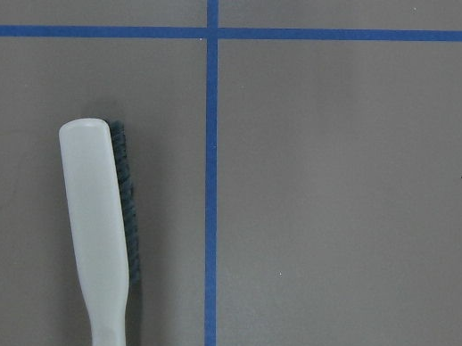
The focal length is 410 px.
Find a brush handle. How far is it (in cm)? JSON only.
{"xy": [91, 185], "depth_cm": 31.6}
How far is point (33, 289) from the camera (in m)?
0.359
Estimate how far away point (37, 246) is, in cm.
36.1
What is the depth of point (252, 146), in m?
0.371
